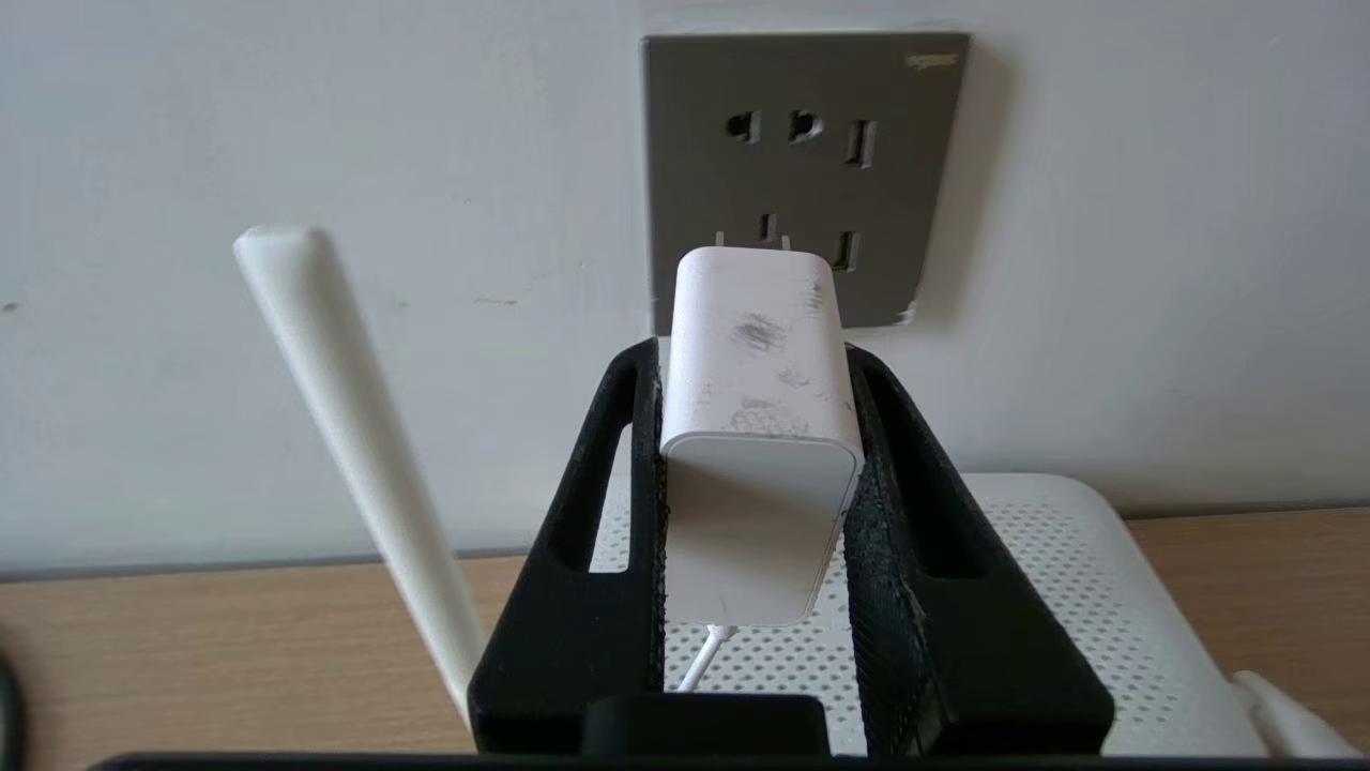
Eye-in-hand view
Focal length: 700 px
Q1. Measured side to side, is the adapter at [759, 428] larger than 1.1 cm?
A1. yep

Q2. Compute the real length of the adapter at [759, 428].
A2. approx. 6.8 cm

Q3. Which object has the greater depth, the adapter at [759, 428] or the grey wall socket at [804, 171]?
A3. the grey wall socket

